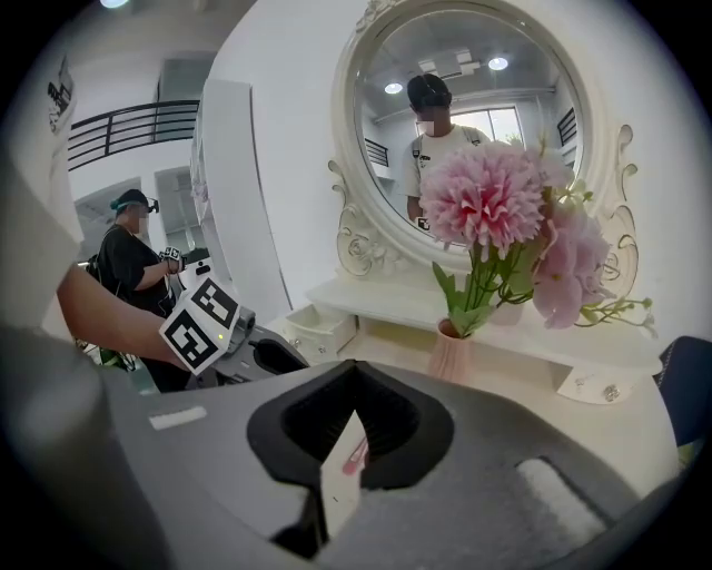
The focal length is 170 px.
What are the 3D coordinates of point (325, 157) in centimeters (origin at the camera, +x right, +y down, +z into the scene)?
(-8.8, -36.3, 42.9)

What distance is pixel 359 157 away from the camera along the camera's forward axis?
0.335 metres

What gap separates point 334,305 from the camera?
0.363m

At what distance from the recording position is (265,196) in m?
0.726

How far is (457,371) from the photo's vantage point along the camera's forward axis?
17.4cm

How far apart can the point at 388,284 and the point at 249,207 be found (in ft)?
2.452

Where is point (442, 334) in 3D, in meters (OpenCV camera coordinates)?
(0.101, 0.063, 0.179)

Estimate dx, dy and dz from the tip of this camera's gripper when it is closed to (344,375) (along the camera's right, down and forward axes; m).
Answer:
(0.000, 0.004, -0.013)

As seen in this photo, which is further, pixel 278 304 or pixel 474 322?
pixel 278 304

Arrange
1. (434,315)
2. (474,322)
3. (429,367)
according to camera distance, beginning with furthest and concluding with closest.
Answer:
(434,315) → (429,367) → (474,322)

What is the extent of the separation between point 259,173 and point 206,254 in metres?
1.540

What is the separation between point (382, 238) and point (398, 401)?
0.353m

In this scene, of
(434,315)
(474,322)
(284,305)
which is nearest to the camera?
(474,322)

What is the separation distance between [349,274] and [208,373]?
0.394 meters

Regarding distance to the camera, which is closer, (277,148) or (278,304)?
(277,148)

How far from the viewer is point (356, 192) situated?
1.169 feet

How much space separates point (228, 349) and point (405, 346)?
1.031 ft

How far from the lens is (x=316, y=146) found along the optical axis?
1.412ft

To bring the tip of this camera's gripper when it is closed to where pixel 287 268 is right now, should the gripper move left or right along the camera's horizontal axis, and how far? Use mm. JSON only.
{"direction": "left", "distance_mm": 338}

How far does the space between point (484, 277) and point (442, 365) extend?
0.416 feet

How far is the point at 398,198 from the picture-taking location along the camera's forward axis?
350 millimetres

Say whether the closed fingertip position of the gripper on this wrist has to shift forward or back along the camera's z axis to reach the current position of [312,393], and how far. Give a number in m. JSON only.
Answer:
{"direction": "back", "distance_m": 0.044}

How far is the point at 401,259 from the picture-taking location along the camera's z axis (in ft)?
1.211

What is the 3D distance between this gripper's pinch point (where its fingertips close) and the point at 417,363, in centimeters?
24.6

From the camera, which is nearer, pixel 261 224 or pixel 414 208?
pixel 414 208

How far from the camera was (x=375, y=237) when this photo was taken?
1.272ft

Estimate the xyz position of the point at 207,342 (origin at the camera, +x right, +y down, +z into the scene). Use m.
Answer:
(-0.144, 0.060, 0.127)
